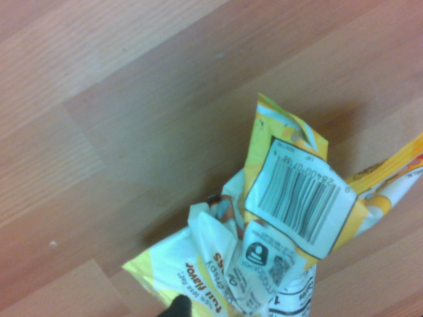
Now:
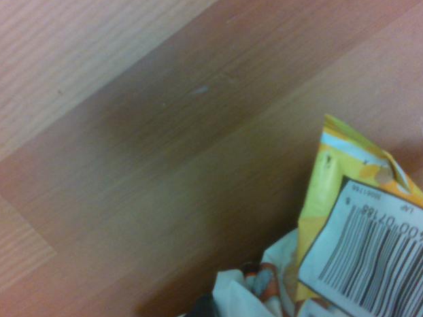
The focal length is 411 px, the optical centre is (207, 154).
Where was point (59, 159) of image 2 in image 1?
[116, 96]
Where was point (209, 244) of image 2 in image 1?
[215, 171]
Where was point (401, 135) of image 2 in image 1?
[360, 101]
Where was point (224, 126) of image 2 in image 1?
[233, 83]
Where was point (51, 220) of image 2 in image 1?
[105, 141]
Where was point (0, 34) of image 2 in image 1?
[88, 4]
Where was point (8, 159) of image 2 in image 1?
[82, 93]
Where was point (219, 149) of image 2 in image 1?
[229, 99]
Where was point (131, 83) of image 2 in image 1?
[172, 46]
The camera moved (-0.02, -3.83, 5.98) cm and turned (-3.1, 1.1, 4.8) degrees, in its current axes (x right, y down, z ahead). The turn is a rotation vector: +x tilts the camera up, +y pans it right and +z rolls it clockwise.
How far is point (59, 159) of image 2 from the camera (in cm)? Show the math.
Match in image 1: (116, 96)
Lens distortion: small
With the camera's turn undone = (116, 96) rotated by (3.1, -1.1, -4.8) degrees = (101, 81)
Parallax in y = 81 - 159 = -78 px
Pixels from centre = 81 - 154 = -73 px
Depth = (focal length * move down - pixels from centre * move ahead) / parallax = (411 * (-3.83) - (-73) * 5.98) / (-78) = (-1574.13 - (-436.54)) / (-78) = -1137.59 / (-78) = 14.6 cm
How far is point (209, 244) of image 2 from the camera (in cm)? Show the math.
Match in image 1: (215, 171)
Lens distortion: small
With the camera's turn undone = (215, 171) rotated by (3.1, -1.1, -4.8) degrees = (208, 148)
Parallax in y = 148 - 244 = -96 px
Pixels from centre = 148 - 154 = -6 px
Depth = (focal length * move down - pixels from centre * move ahead) / parallax = (411 * (-3.83) - (-6) * 5.98) / (-96) = (-1574.13 - (-35.88)) / (-96) = -1538.25 / (-96) = 16.0 cm
